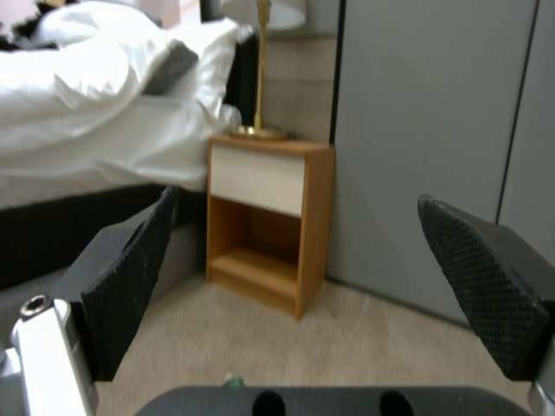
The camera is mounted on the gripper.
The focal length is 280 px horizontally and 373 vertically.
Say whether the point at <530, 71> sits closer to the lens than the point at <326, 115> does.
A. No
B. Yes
B.
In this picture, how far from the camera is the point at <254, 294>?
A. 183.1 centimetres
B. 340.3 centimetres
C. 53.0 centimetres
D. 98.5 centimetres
D.
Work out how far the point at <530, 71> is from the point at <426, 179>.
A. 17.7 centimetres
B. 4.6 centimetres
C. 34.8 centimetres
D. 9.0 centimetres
C.
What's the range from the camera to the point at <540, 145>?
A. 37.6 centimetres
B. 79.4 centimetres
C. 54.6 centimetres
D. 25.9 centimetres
B.
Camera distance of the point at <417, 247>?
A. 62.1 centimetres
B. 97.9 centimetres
B.
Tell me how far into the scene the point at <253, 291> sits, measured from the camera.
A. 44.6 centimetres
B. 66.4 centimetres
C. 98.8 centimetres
C.
